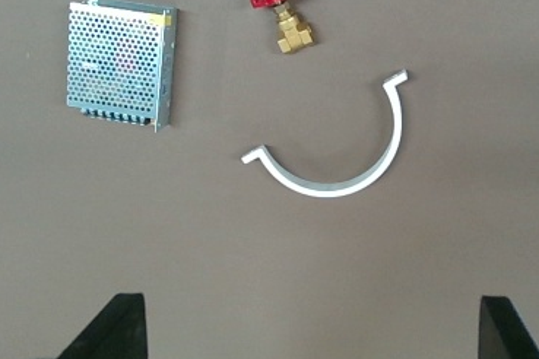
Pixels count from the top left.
**What planar move lines the claw up with the brass valve seen at (x=289, y=25), no forward motion in inches? Tell me briefly.**
Slide 1.9 inches left and 4.5 inches up.

